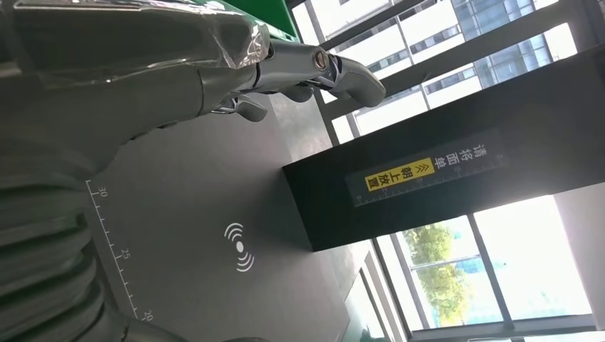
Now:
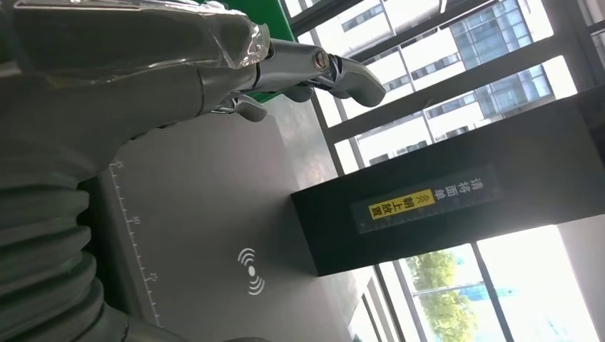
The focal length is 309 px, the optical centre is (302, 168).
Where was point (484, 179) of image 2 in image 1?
[488, 145]
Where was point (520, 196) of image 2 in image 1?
[526, 162]
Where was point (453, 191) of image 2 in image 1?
[454, 159]
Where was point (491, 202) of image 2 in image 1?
[495, 170]
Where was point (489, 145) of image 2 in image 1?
[494, 108]
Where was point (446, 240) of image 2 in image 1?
[446, 211]
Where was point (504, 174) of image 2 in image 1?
[509, 140]
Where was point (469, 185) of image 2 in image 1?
[472, 152]
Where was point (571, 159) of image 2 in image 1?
[584, 120]
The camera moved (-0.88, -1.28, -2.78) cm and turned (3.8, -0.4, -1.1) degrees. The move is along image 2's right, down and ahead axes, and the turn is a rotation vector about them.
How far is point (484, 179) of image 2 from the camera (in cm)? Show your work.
Same point in image 1: (488, 145)
Lens distortion: small
Corrected for the turn = (488, 145) rotated by (-3.8, 0.4, 1.1) degrees = (491, 169)
Parallax in y = 169 - 179 = -10 px
Pixels from centre = 169 - 168 = 1 px
Depth = (focal length × move down - pixels from centre × move ahead) / parallax = (309 × (-1.28) - 1 × (-2.78)) / (-10) = (-395.52 - (-2.78)) / (-10) = -392.74 / (-10) = 39.3 cm
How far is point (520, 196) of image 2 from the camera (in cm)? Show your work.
Same point in image 1: (526, 162)
Lens distortion: small
Corrected for the turn = (526, 162) rotated by (-3.8, 0.4, 1.1) degrees = (529, 187)
Parallax in x = 529 - 520 = 9 px, too small to triangulate
Depth ≈ 38.5 cm
